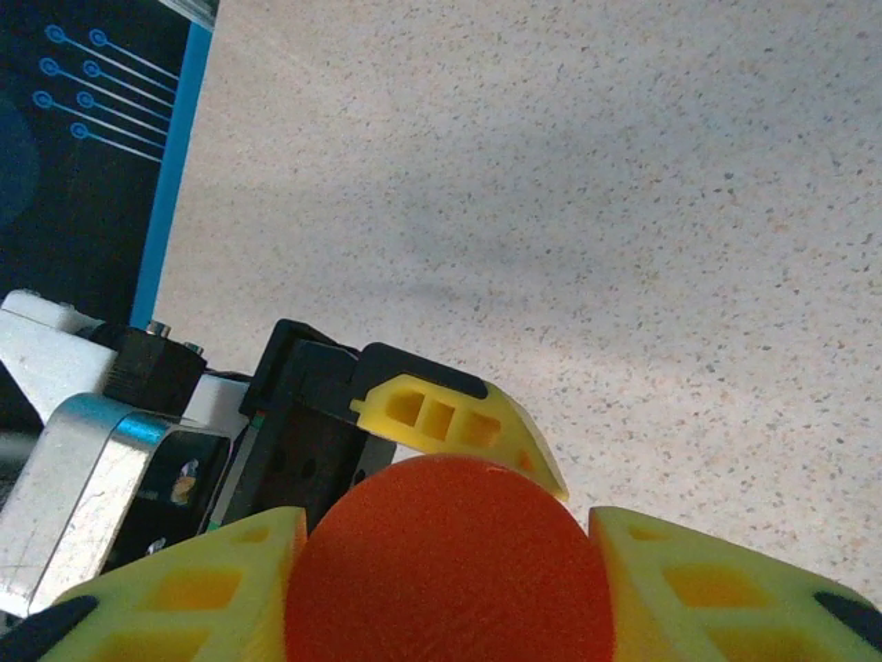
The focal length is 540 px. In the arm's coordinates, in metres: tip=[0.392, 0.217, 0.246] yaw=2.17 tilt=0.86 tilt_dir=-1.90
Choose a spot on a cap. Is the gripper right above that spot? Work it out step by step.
Cap: pixel (441, 607)
Spot straight below the gripper: (451, 536)
Gap right in the picture ≈ 0.006 m
Gap up in the picture ≈ -0.008 m
Picture right, in the arm's axes = (cos(yaw), sin(yaw)) = (cos(2.17), sin(2.17)) = (-0.564, 0.826)
Picture up, in the arm's axes = (-sin(yaw), cos(yaw)) = (-0.826, -0.564)
Move = gap right × picture right + gap up × picture up = 0.006 × (-0.564, 0.826) + (-0.008) × (-0.826, -0.564) = (0.003, 0.009) m
Goal = tip + move = (0.392, 0.217) + (0.003, 0.009) = (0.395, 0.226) m
Distance to move = √(0.003² + 0.009²) = 0.009 m
Lined up (within 0.02 m)? 0.009 < 0.02, so yes
